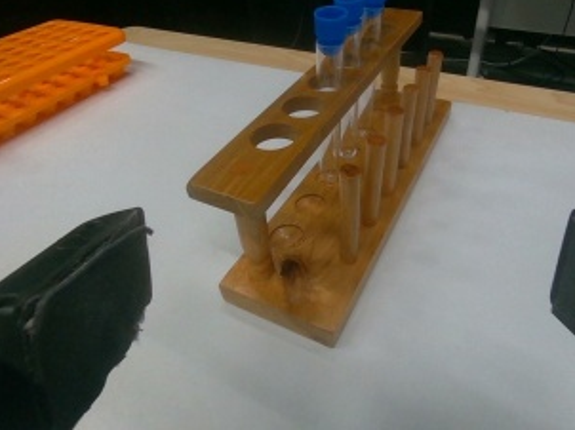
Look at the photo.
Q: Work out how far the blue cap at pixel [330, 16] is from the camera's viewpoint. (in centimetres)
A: I'd say 20.5 cm.
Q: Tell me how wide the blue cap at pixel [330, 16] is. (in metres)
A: Best guess: 0.015 m.
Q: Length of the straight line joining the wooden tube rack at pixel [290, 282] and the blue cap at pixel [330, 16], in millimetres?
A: About 136 mm apart.
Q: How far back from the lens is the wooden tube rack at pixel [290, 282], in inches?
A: It's 8.5 in away.
